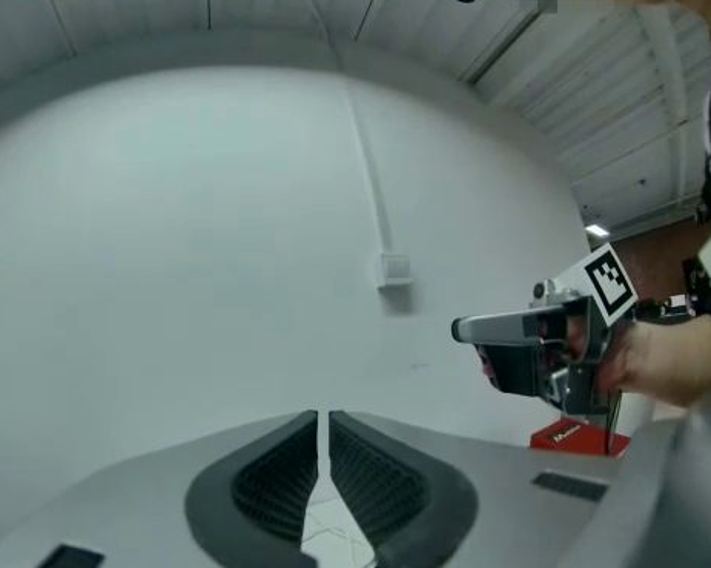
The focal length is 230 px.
Camera-to-pixel <419, 359> range? Round it. -> 64 cm
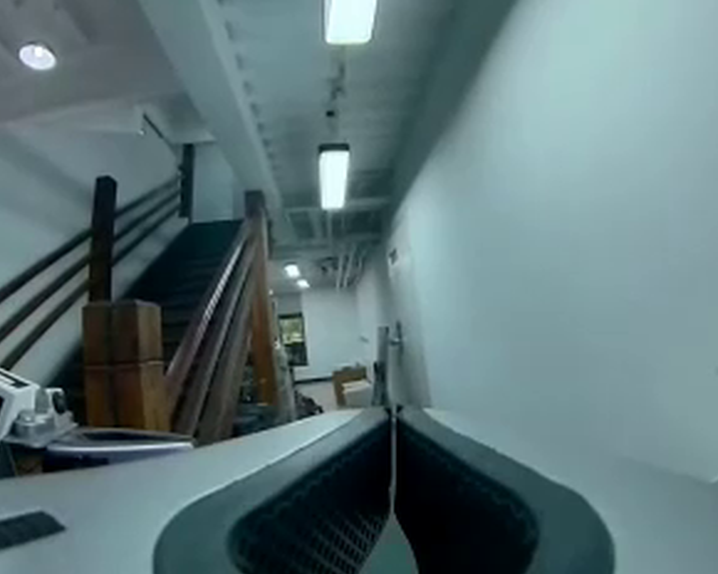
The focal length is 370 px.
Camera-to-pixel <516, 241> range? Round it. -> 135 cm
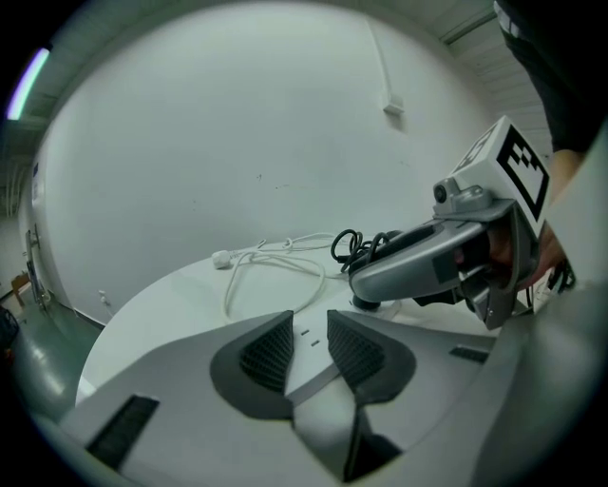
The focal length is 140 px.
Camera-to-pixel <295, 293> range? Round it. -> 20 cm
